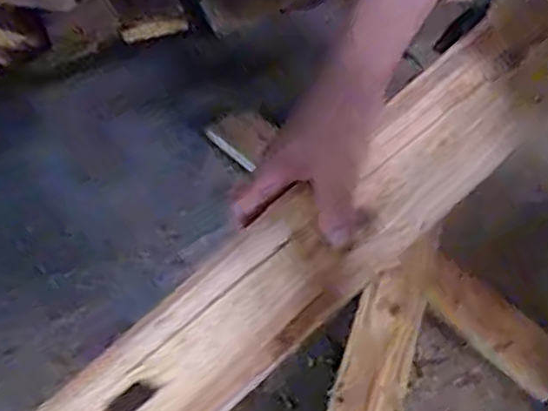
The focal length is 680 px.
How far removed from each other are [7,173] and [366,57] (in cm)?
47.8

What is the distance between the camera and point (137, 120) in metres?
0.770

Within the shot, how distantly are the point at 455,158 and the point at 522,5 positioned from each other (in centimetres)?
14.5

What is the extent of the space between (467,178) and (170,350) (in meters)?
0.242

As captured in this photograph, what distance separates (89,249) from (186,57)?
0.766 ft

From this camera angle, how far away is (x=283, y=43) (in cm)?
78.2

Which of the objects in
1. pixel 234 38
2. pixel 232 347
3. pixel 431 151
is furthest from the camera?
pixel 234 38

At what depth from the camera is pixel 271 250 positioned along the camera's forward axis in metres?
0.434

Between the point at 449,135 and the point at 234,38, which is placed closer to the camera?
the point at 449,135

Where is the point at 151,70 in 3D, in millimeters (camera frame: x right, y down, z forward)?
(-120, -137, 739)

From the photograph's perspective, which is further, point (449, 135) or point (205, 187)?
point (205, 187)

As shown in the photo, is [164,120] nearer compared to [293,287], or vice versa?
[293,287]

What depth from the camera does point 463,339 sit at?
2.102 feet

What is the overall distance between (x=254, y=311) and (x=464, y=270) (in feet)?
1.084

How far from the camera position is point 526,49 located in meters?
0.504

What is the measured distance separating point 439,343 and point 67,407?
0.371m

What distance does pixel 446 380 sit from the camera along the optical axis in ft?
2.034

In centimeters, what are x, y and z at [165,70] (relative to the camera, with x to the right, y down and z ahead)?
(-10.8, -13.9, 74.6)

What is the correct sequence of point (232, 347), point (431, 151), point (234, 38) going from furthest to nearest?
point (234, 38) > point (431, 151) > point (232, 347)

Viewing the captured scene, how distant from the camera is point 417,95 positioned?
0.480 metres

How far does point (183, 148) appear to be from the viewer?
80.5 cm

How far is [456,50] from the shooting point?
493mm

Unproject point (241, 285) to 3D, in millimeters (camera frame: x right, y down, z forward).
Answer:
(-18, 49, 424)
